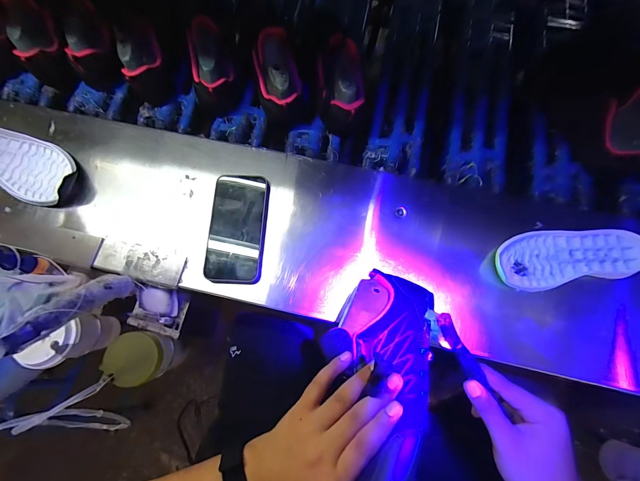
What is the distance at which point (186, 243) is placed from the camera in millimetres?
454

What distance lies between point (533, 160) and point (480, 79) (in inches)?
7.40

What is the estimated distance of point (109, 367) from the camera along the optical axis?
435mm

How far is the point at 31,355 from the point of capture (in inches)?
17.18

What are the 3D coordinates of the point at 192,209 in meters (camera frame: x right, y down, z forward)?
(-0.194, -0.047, 0.465)

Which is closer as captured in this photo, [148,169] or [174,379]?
[148,169]

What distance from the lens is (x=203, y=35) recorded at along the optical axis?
0.487 m

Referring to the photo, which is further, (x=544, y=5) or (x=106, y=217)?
(x=544, y=5)

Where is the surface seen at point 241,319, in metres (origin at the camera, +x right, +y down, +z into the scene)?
(-0.145, 0.147, 0.565)

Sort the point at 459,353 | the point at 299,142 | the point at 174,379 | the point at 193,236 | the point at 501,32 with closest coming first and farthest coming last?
the point at 459,353 < the point at 193,236 < the point at 299,142 < the point at 501,32 < the point at 174,379

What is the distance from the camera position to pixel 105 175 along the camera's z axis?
0.505m

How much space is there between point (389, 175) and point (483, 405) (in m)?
0.352

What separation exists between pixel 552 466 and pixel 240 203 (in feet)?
1.507

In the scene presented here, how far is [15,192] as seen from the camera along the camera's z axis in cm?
47.9

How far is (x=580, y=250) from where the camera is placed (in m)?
0.430

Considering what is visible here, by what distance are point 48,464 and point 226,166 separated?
1.236 metres

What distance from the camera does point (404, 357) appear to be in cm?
30.0

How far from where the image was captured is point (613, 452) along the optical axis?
47.5 cm

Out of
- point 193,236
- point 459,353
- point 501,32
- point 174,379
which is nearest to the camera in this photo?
point 459,353

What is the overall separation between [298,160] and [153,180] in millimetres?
233

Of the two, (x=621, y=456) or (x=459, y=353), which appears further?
(x=621, y=456)

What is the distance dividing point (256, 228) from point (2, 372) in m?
0.522

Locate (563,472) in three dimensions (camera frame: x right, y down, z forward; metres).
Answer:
(0.220, 0.210, 0.275)
